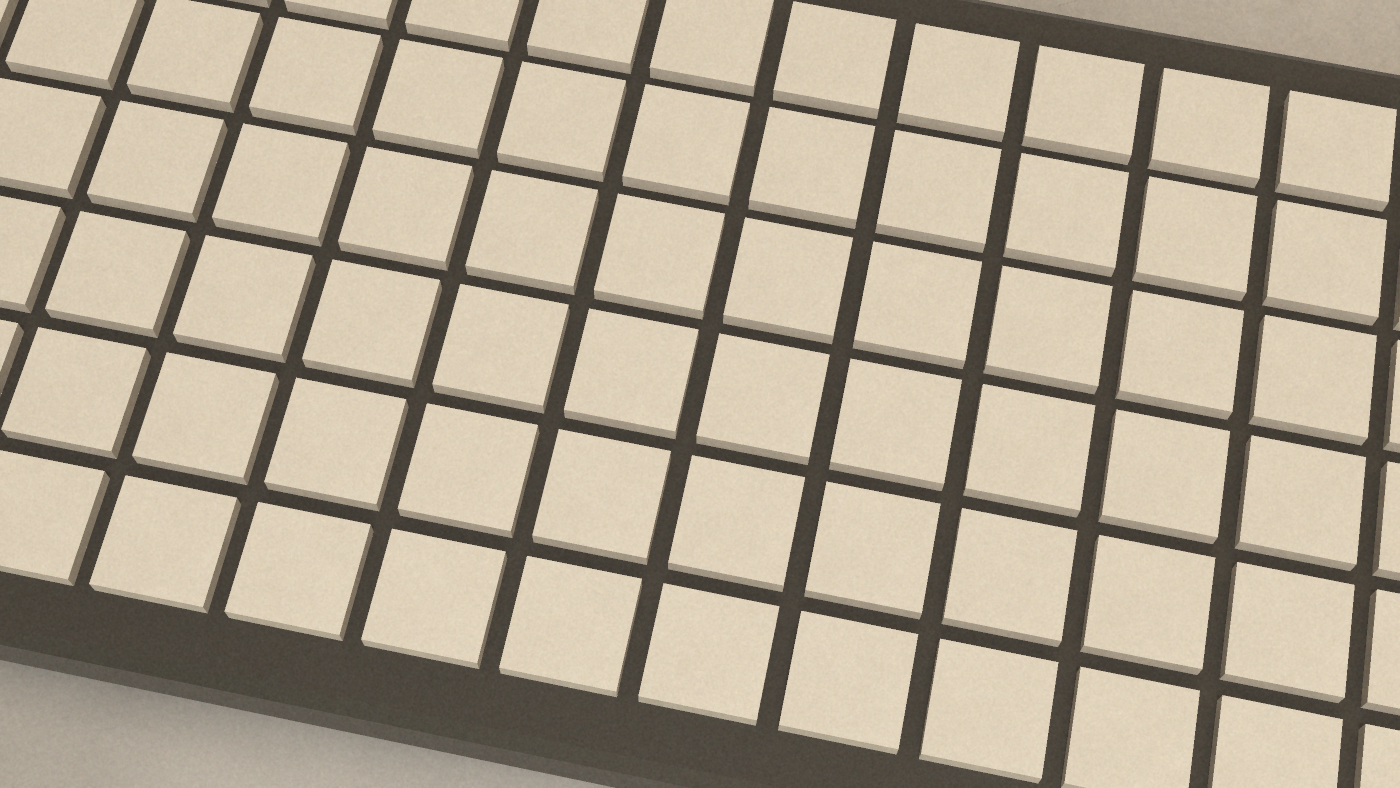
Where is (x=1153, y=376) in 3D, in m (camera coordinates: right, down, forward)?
(0.064, -0.002, 0.296)

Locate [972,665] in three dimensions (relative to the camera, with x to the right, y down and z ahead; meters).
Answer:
(0.036, 0.036, 0.280)

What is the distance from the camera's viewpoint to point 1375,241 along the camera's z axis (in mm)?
305

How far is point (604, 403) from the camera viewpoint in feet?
0.964

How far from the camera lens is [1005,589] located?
11.17 inches

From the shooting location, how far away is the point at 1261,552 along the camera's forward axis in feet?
0.947

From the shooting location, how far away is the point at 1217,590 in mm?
287

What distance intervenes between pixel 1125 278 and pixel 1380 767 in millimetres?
78

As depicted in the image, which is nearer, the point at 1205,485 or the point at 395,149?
the point at 1205,485

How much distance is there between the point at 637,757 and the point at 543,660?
1.8 cm

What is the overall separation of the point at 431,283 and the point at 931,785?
100mm

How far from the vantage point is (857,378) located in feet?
0.970

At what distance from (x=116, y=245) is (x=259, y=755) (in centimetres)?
7.6

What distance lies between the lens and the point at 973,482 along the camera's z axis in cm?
29.0

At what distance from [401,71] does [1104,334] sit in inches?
4.38

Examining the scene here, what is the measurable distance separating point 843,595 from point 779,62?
0.282 feet

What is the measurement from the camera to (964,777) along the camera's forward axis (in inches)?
10.90

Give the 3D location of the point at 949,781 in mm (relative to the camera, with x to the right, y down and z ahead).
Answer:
(33, 51, 277)

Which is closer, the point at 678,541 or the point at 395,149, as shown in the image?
the point at 678,541

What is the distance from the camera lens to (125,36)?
0.317 metres
